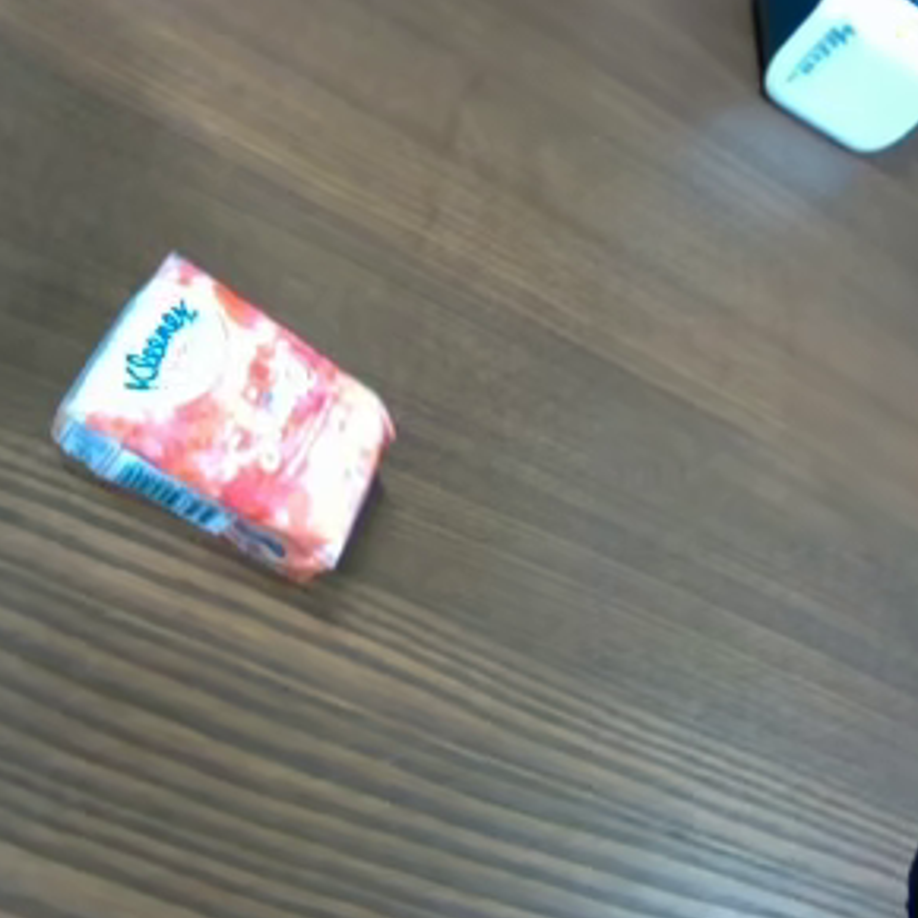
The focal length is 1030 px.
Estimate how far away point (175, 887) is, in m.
0.228
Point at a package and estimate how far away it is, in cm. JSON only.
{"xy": [216, 416], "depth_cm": 24.0}
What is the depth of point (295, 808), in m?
0.248
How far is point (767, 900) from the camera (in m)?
0.308
